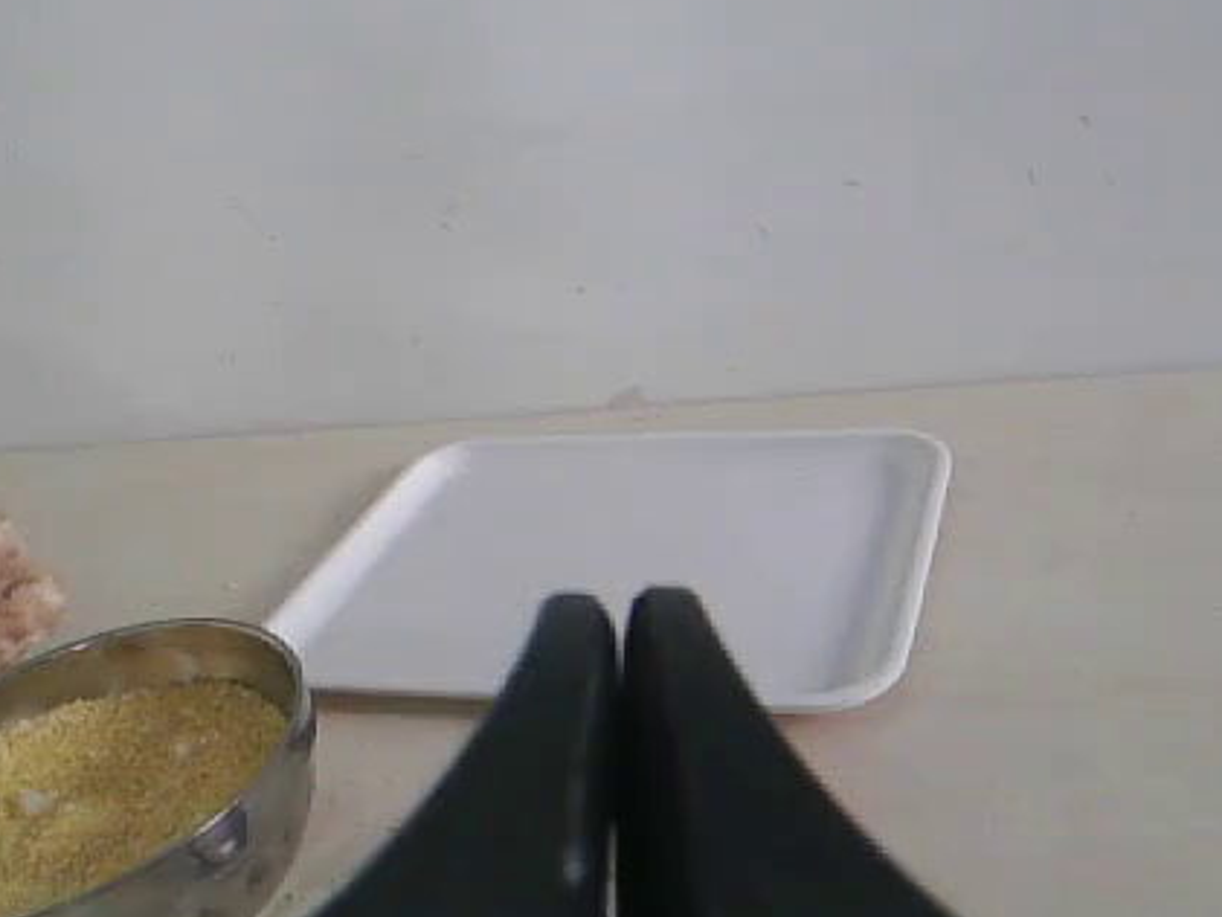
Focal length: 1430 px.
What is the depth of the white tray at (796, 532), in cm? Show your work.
True size ≈ 25.9 cm
Edge pixels: (312, 573), (927, 573)
Size in the image = 927 - 312 = 615 px
Distance = focal length * true size / size in the image = 1430 * 25.9 / 615 = 60.2 cm
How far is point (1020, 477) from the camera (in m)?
0.600
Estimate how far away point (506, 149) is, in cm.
68.6
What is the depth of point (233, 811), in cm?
38.7
